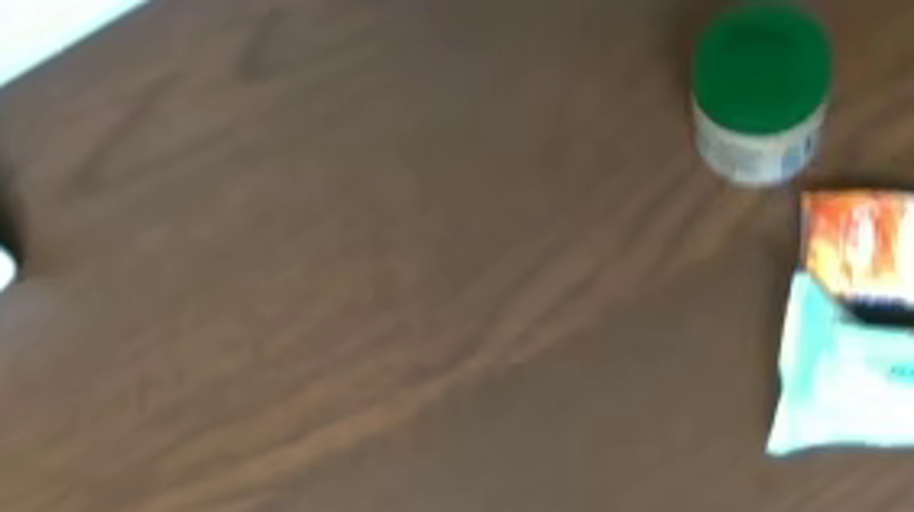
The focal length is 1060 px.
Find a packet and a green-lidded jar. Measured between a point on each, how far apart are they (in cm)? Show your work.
Packet: pixel (883, 387), depth ≈ 49.6 cm
Green-lidded jar: pixel (760, 56), depth ≈ 51.4 cm
Difference across the image ≈ 16.8 cm
Depth difference = 51.4 - 49.6 = 1.8 cm
Distance = √(difference across the image² + depth difference²) = √(16.8² + 1.8²) = 16.9 cm
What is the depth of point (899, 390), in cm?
49.5
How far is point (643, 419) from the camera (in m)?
0.55
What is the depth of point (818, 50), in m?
0.51
